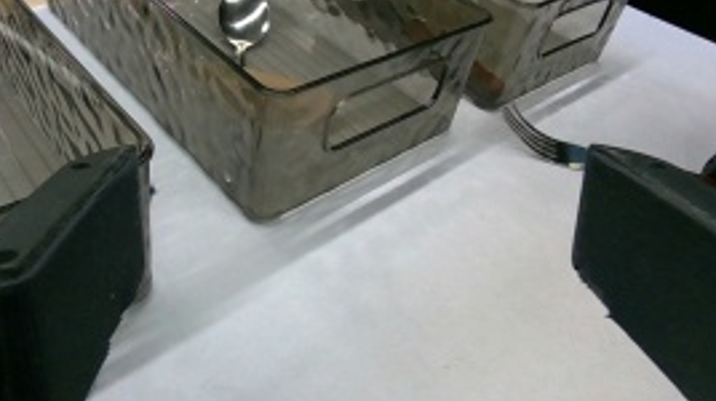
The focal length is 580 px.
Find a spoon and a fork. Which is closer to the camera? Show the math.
Spoon: at (241, 12), depth ≈ 39.0 cm
Fork: at (557, 151), depth ≈ 34.9 cm
Comparison: 34.9 < 39.0
Closer: fork
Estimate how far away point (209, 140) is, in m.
0.278
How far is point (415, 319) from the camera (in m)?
0.245
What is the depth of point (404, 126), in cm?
31.1
